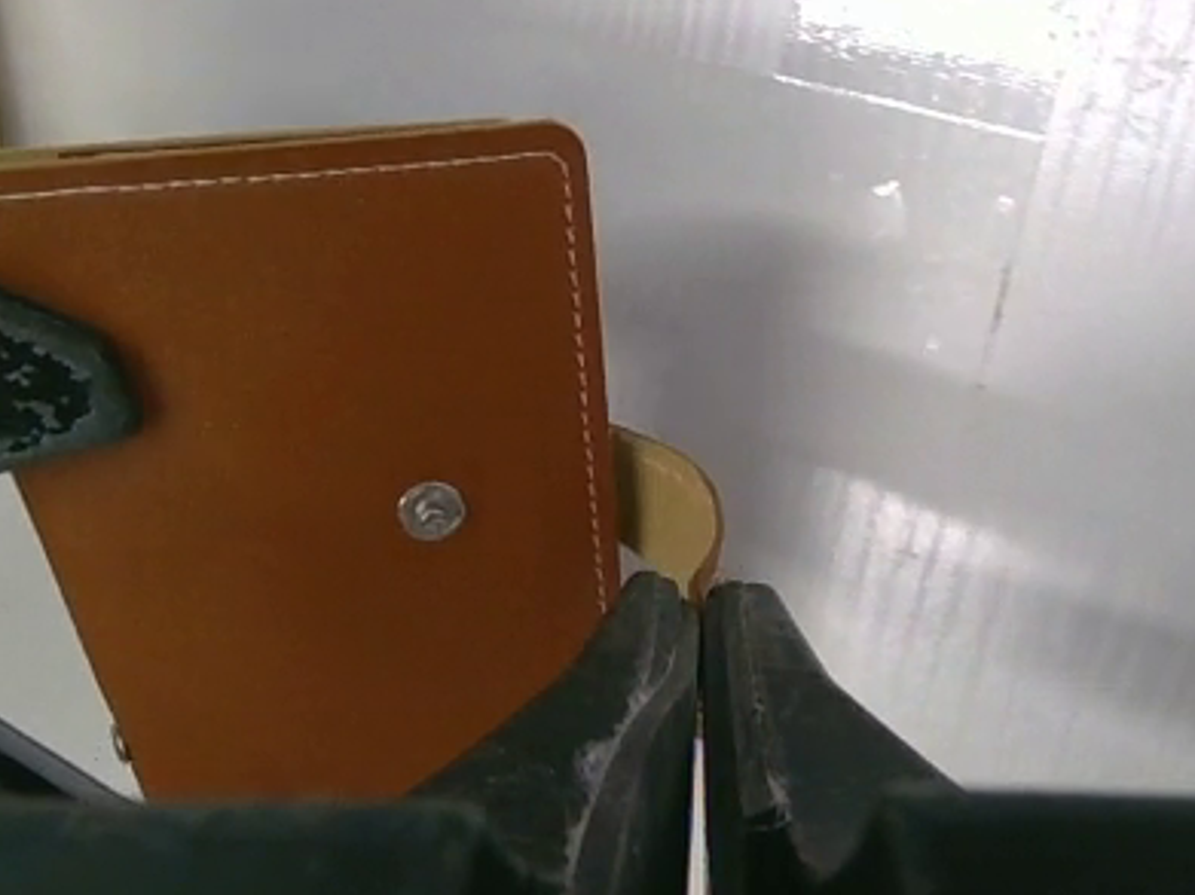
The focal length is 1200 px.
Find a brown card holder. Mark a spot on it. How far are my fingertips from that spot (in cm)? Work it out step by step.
Where the fingertips would meet: pixel (702, 608), depth ~ 14.9 cm
Brown card holder: pixel (352, 316), depth ~ 15.1 cm
Ahead = object depth - fingertip depth = 15.1 - 14.9 = 0.2 cm
Right of the fingertips ~ -4.4 cm
Down from the fingertips ~ -3.7 cm
Distance = sqrt(ahead**2 + right**2 + down**2) = sqrt(0.2**2 + (-4.4)**2 + (-3.7)**2) = 5.8 cm
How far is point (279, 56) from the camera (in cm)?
25.8
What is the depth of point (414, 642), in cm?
17.3
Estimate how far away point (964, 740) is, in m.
0.212
